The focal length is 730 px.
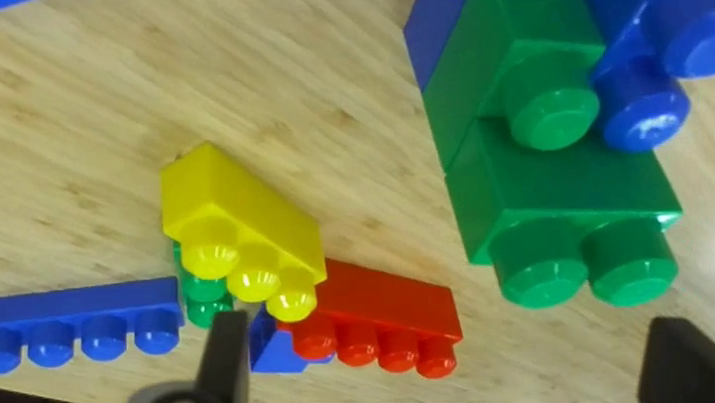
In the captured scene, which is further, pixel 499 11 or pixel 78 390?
pixel 78 390

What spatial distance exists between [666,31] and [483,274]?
0.306m

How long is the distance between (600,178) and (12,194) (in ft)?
0.906

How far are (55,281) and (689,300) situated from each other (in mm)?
479

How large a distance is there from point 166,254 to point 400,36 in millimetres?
195

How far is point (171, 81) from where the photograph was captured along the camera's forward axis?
316 millimetres

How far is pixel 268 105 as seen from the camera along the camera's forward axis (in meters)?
0.337

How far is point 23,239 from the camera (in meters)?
0.387

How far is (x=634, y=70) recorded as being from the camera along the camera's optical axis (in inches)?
9.18

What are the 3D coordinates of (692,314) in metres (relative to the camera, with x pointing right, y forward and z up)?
(0.278, 0.619, -0.095)

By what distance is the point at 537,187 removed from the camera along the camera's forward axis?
0.767 ft

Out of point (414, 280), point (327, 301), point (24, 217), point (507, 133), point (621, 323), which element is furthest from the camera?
point (621, 323)

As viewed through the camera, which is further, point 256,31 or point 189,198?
point 189,198

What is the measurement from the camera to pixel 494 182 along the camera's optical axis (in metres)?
0.234

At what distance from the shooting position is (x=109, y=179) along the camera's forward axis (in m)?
0.360

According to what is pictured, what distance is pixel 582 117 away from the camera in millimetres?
227

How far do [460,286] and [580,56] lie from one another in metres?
0.305

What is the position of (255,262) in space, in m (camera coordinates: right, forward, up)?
(-0.050, 0.350, -0.030)

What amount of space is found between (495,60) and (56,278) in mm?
305

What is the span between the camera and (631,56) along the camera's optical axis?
0.235 metres

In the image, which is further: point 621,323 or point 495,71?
point 621,323

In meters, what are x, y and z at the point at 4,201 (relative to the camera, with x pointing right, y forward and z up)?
(-0.178, 0.359, 0.000)

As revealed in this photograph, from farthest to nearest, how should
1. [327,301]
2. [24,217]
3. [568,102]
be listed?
[327,301], [24,217], [568,102]
